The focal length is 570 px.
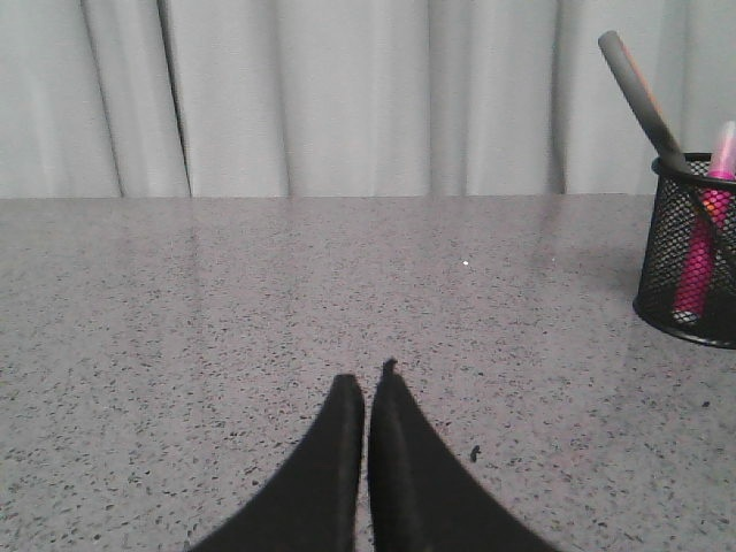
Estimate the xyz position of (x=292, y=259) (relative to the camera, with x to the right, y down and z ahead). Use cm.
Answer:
(-6.1, 0.5, 45.5)

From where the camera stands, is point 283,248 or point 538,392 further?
point 283,248

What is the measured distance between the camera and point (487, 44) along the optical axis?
57.9cm

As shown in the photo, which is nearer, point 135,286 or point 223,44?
point 135,286

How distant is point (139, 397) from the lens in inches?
11.09

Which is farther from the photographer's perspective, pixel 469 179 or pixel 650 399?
pixel 469 179

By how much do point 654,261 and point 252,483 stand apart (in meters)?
0.268

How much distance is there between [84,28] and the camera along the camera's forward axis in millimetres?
558

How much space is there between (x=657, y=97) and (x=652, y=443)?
0.467m

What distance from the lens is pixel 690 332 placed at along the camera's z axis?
1.104 ft

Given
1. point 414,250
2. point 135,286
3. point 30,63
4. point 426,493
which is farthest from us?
point 30,63

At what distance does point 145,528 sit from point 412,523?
17.9 centimetres

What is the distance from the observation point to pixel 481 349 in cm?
32.5

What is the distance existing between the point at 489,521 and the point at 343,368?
0.242m

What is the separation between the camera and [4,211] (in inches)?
22.80

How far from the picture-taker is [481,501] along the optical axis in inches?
2.80

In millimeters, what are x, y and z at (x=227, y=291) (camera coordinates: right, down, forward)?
(-99, 27, 397)

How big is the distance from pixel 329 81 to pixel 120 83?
0.212 m

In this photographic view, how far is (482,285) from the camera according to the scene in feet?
1.335

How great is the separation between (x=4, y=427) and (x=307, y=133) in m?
0.435

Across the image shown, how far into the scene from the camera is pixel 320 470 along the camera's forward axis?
7.7 cm

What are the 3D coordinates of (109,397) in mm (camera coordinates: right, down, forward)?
(-128, 71, 282)

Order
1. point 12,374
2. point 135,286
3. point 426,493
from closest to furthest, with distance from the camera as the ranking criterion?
1. point 426,493
2. point 12,374
3. point 135,286
